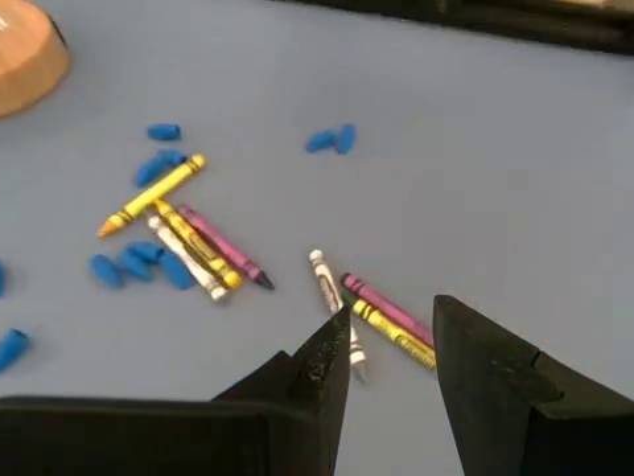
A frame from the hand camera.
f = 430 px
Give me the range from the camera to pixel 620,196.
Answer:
It's 12.7 inches away.
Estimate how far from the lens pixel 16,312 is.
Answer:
10.1 inches from the camera.
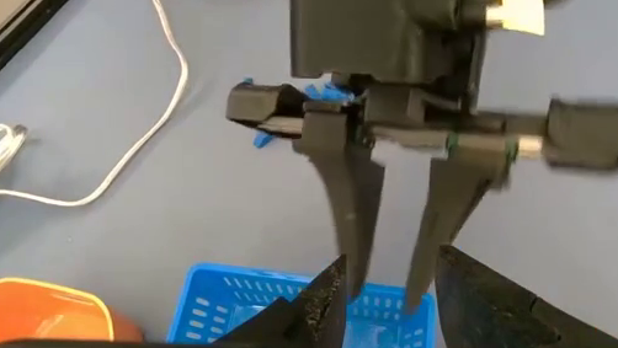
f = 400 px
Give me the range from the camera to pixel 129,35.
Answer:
It's 17.6 inches away.
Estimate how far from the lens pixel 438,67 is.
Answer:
5.3 inches from the camera.
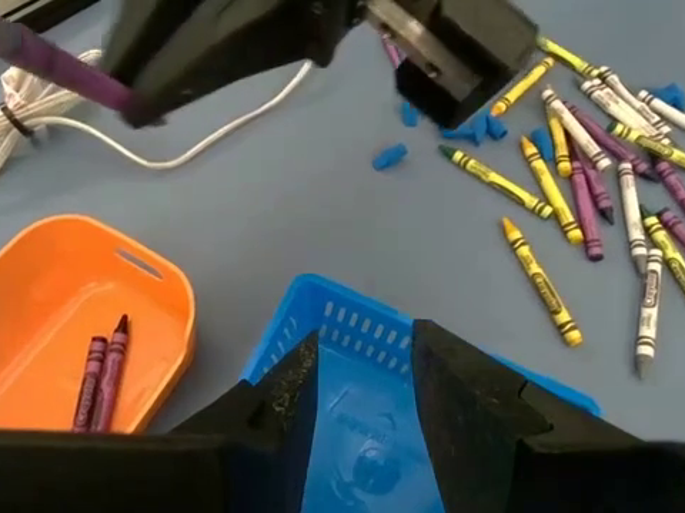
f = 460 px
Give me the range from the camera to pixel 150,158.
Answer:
It's 12.7 inches away.
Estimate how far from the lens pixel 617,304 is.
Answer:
11.9 inches from the camera.
